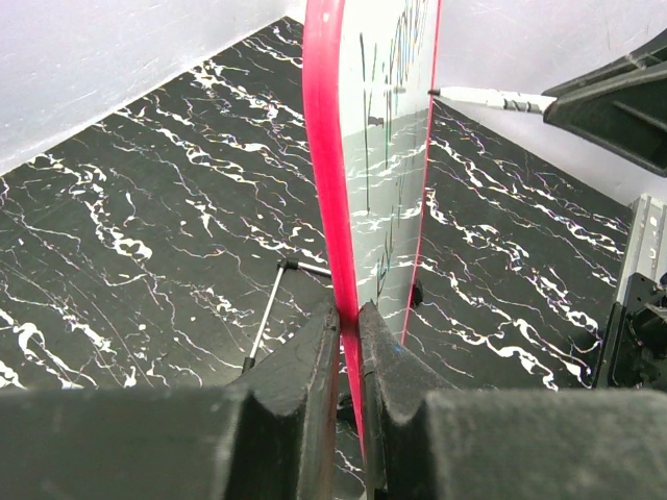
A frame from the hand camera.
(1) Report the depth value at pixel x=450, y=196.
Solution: 64.8 cm or so.
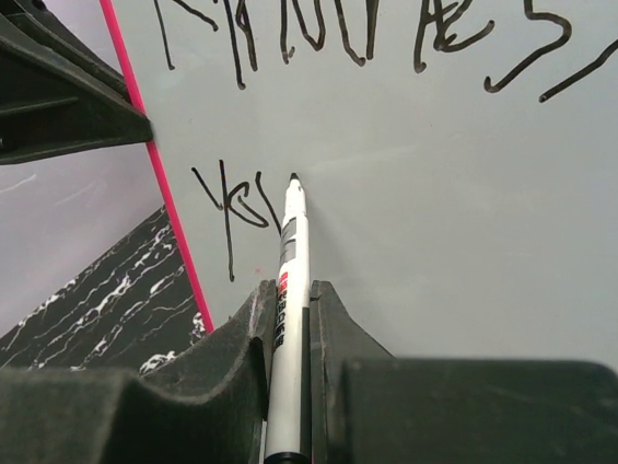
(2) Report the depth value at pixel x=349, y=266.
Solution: 21.8 cm or so.
